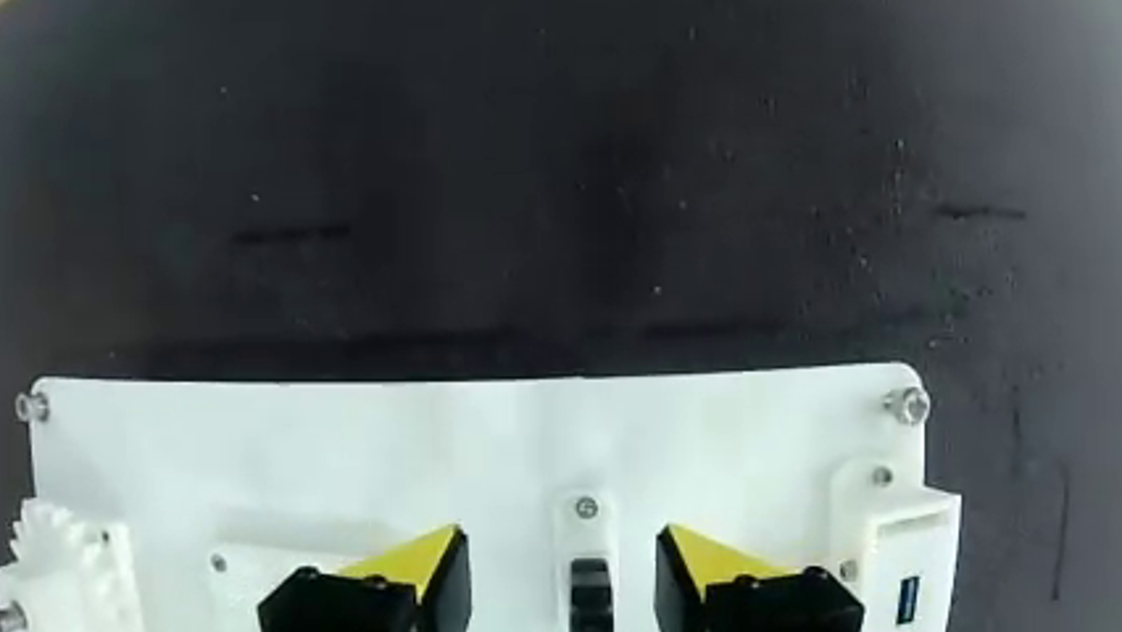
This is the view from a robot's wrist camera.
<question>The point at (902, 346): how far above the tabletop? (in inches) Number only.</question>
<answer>0.0</answer>
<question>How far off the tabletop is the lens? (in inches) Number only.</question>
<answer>5.5</answer>
